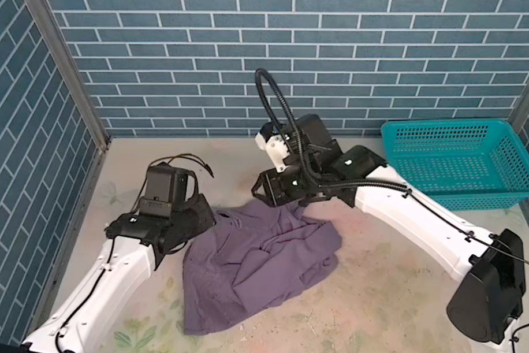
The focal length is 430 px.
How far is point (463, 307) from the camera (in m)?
0.523
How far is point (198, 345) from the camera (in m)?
0.865
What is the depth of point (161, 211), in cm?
64.2
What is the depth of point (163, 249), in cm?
60.2
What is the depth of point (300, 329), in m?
0.889
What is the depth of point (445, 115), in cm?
121.6
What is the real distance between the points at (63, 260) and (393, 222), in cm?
84.3
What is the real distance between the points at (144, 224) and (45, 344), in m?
0.201
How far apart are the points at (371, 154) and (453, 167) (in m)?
0.640
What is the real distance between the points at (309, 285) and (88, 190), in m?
0.679
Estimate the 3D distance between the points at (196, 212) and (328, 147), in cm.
27.8
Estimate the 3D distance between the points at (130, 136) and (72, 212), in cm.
28.1
